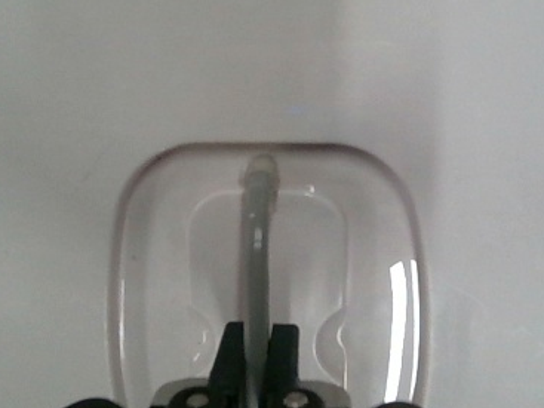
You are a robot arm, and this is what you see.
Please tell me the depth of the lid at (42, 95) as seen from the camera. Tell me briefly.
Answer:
6.7 inches.
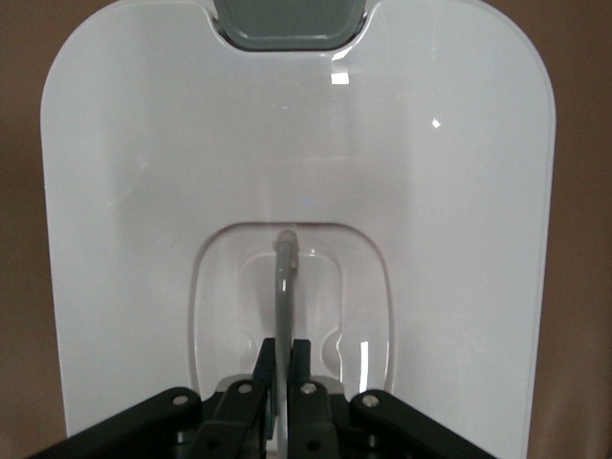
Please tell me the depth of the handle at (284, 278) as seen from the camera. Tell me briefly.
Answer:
6.5 inches.
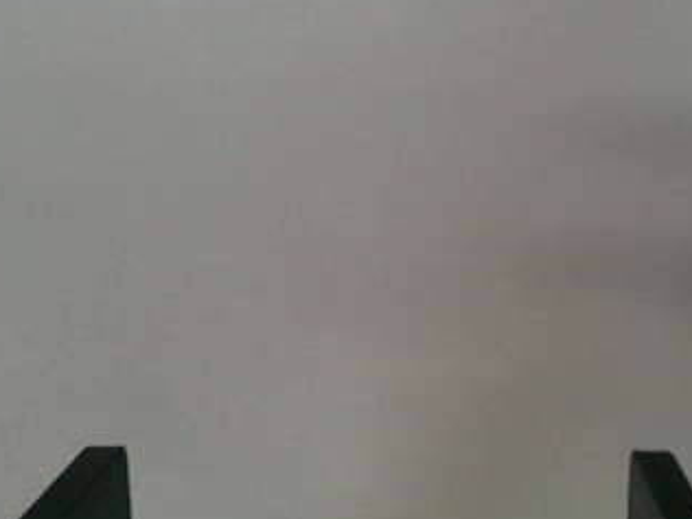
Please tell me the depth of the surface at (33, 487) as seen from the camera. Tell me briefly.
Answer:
29.4 inches.
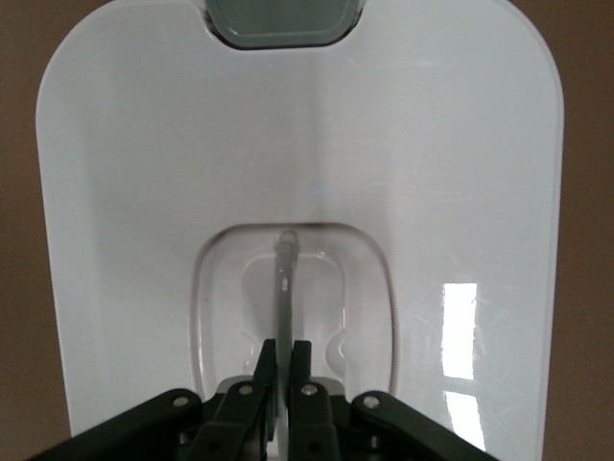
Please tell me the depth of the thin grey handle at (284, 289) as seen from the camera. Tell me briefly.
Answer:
6.6 inches.
